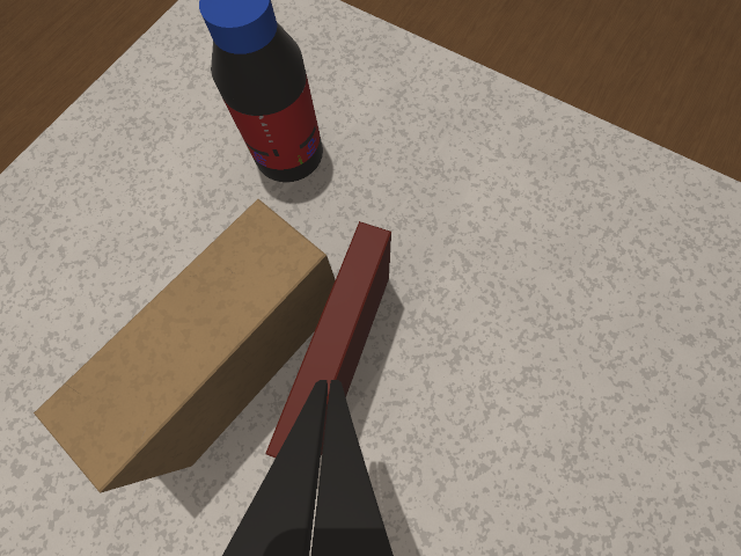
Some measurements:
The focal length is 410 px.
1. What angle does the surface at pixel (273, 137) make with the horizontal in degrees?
90 degrees
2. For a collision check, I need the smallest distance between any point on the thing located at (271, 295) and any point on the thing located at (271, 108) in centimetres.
5.3 centimeters
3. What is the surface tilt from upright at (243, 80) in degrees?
25 degrees
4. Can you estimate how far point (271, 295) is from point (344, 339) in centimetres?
3.4 centimeters
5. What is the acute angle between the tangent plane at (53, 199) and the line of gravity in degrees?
90 degrees
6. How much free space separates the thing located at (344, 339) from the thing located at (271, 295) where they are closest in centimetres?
0.6 centimeters
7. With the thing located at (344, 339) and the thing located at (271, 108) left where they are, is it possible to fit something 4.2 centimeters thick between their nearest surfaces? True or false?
True
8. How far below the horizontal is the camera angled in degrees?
72 degrees
